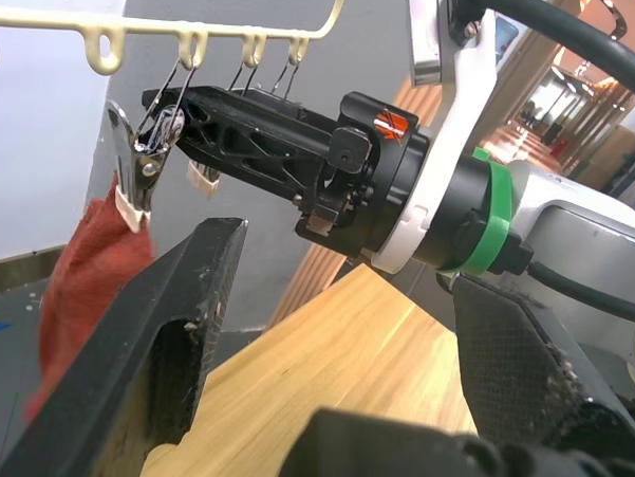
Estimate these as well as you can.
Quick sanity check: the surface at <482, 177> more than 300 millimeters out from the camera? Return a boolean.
false
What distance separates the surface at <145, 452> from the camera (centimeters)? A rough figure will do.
Looks like 6 centimeters.
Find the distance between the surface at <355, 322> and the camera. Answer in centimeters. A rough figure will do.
49 centimeters or so.
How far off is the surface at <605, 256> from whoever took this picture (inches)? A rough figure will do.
Depth: 6 inches.
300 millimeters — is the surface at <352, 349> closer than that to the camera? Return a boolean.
false
